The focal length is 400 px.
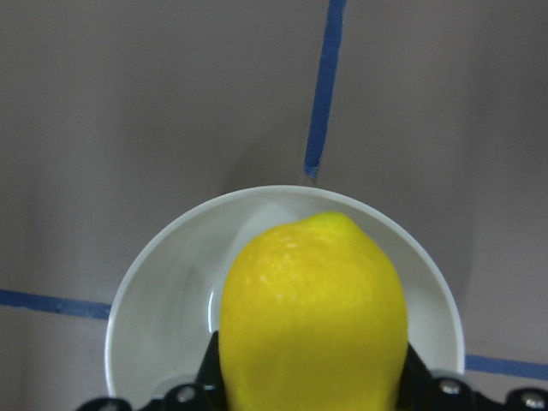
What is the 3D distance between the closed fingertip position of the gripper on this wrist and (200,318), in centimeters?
8.6

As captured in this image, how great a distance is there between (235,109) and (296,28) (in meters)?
0.056

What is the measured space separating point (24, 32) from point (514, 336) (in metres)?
0.338

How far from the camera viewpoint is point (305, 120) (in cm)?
22.7

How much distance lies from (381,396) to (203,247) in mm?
121

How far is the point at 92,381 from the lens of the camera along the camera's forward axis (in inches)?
9.70

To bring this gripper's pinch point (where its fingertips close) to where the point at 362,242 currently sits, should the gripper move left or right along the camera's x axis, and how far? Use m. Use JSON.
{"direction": "right", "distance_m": 0.025}

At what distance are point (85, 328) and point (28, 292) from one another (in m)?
0.040

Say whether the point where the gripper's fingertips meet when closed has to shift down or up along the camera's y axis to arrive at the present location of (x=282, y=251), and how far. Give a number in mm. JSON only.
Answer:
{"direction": "up", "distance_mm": 41}

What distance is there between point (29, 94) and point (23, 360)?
162mm

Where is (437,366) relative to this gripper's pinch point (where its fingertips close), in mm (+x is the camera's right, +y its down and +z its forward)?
(71, 25, 43)

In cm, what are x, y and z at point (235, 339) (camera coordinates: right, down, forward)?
(-1.3, 4.5, 13.4)

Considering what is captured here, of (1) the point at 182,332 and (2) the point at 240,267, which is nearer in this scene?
(2) the point at 240,267

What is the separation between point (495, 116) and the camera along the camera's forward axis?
8.89 inches

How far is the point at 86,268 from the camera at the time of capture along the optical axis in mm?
239

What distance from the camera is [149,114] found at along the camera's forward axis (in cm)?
22.9

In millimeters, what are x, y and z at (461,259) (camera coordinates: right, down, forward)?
(109, 32, 235)

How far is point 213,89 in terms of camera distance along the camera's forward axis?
0.743 ft

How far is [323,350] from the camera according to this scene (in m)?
0.130

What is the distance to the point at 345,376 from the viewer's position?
0.131m

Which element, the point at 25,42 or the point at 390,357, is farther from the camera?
the point at 25,42

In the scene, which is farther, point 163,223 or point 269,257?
point 163,223

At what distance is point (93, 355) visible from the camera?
0.803ft

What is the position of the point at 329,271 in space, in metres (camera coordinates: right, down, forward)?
(0.018, 0.023, 0.137)

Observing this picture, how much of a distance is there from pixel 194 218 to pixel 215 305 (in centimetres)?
6.3
